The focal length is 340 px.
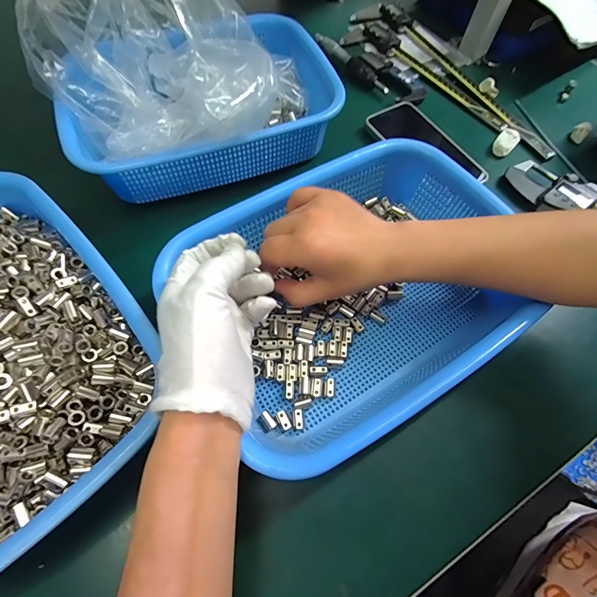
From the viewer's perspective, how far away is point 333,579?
23.6 centimetres

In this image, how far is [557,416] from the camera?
29.2cm

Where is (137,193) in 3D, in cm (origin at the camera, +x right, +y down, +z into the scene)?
(-16.9, -11.0, 35.3)

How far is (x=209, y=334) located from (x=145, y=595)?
12.3 cm

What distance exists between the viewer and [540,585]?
208 millimetres

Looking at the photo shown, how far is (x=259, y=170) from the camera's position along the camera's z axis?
384mm

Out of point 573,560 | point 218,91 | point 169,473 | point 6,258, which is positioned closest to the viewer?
point 169,473

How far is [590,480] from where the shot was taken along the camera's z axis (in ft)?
3.277

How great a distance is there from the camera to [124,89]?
347 millimetres

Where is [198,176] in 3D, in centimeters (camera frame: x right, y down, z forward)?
(-10.6, -13.0, 35.9)

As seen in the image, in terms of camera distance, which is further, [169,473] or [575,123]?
[575,123]

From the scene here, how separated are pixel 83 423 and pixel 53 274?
0.119 meters

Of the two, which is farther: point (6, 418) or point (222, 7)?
point (222, 7)

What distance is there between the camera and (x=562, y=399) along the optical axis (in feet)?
0.992

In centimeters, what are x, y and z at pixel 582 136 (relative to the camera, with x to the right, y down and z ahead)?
(36.5, -20.9, 43.9)

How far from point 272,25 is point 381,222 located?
13.00 inches

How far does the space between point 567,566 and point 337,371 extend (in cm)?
18.6

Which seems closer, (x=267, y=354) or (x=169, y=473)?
(x=169, y=473)

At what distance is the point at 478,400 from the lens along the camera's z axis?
11.24 inches

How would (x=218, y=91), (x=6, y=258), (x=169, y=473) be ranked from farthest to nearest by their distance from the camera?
(x=218, y=91)
(x=6, y=258)
(x=169, y=473)

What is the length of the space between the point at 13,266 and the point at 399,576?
0.370m

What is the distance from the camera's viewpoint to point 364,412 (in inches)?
10.77

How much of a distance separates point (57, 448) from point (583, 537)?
34.2cm
